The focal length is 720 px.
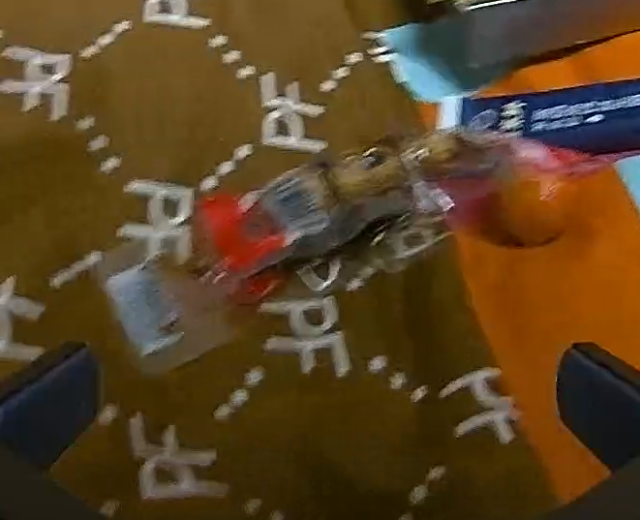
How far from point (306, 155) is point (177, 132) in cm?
5.3

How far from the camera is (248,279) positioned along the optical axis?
249 mm

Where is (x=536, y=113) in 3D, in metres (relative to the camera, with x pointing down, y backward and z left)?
(-0.063, -0.302, -0.096)

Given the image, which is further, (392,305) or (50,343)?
(392,305)

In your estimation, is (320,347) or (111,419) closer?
(111,419)

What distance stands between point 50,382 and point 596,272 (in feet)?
0.645

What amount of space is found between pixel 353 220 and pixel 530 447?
0.096 m

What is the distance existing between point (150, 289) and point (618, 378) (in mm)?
171

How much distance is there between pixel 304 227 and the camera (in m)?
0.238

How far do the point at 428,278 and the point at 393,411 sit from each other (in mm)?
60

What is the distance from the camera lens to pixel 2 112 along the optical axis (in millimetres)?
240

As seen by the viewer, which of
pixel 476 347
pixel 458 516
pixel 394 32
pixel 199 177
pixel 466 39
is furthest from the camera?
pixel 394 32

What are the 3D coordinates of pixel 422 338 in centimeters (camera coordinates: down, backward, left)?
(2.7, -24.6, -3.5)

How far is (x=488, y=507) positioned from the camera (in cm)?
19.0

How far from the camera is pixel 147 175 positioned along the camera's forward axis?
265 millimetres

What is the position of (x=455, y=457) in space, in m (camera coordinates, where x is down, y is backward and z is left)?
(0.058, -0.203, -0.039)

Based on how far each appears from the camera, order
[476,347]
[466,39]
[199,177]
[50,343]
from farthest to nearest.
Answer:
[466,39], [199,177], [476,347], [50,343]

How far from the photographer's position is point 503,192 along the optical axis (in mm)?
254

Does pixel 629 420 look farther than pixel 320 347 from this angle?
No

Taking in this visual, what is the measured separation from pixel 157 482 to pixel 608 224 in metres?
0.182

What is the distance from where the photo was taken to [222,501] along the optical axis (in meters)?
0.200

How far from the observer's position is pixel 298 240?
0.236m

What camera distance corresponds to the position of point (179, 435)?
0.714 feet
